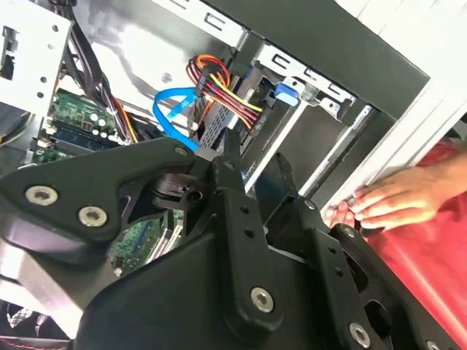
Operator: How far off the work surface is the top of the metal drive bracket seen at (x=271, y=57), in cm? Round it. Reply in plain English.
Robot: It reaches 17 cm.
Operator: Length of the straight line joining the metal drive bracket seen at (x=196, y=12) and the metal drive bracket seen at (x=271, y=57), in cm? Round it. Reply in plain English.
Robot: My estimate is 5 cm.
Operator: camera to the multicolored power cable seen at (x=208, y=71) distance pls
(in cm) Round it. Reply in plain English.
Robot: 20 cm from the camera.
